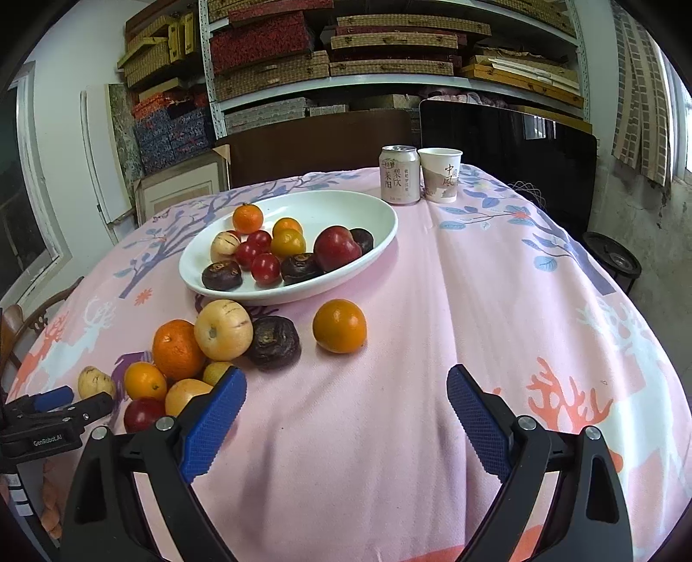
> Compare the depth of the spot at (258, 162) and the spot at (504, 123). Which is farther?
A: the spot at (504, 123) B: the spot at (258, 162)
B
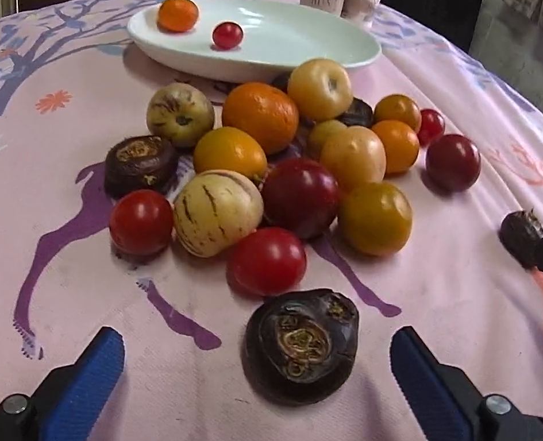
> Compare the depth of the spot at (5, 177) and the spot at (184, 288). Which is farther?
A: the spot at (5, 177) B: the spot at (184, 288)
A
